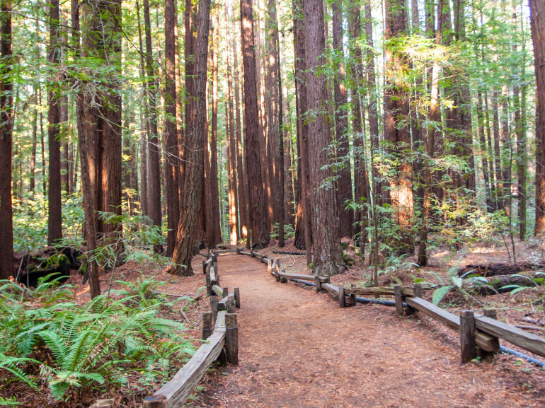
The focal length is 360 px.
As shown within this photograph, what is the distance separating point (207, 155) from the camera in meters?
22.0

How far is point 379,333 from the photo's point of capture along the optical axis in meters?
6.04

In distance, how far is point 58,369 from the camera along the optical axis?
3.31 meters

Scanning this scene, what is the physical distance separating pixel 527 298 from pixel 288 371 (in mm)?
4602

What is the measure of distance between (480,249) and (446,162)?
22.2 feet

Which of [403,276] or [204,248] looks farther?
[204,248]

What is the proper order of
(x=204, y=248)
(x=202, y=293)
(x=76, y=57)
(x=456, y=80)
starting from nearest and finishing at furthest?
(x=76, y=57), (x=202, y=293), (x=456, y=80), (x=204, y=248)

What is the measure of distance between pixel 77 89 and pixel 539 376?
6.78 metres

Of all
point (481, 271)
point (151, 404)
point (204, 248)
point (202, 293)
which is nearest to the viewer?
point (151, 404)

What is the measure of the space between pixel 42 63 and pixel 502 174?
24.6 m

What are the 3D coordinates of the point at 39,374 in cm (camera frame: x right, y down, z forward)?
(-209, 153, 327)

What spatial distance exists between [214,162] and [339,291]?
16.6 metres

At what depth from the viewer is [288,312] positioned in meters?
7.99

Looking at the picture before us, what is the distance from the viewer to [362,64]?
8494 millimetres

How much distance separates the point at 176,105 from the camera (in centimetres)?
1682

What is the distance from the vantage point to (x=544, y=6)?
5.23m

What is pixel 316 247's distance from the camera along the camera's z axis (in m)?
10.8

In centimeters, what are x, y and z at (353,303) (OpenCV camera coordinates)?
(177, 218, 793)

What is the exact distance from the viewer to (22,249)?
38.0ft

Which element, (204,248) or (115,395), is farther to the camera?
(204,248)

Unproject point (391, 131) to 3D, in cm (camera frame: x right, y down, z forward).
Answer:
(374, -226, 1142)

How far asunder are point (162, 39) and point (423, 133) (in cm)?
1682
